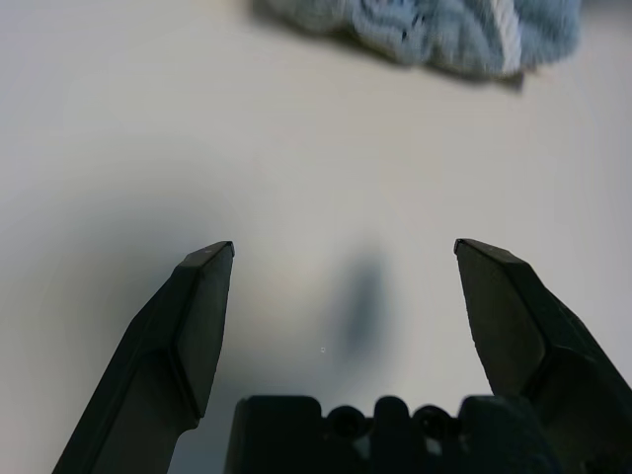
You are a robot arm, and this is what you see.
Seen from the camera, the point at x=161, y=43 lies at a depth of one hundred seventy-nine millimetres.
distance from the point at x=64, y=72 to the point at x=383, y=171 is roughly one hundred forty-five millimetres
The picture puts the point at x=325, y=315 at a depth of one hundred fifty-six millimetres.
